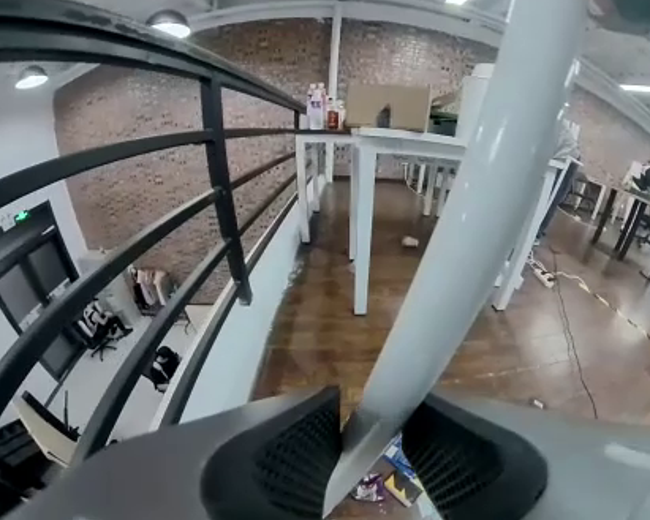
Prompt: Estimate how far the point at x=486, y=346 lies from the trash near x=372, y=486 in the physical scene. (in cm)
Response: approx. 71.9 centimeters

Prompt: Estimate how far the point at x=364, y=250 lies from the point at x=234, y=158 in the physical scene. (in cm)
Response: approx. 342.9 centimeters

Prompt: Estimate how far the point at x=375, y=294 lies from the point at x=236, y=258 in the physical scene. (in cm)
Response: approx. 68.4 centimeters

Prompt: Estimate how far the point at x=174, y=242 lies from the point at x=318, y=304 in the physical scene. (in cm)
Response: approx. 429.5 centimeters

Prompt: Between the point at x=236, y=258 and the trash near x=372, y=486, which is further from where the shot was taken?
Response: the point at x=236, y=258

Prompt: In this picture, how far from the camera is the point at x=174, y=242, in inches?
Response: approx. 169.5 inches

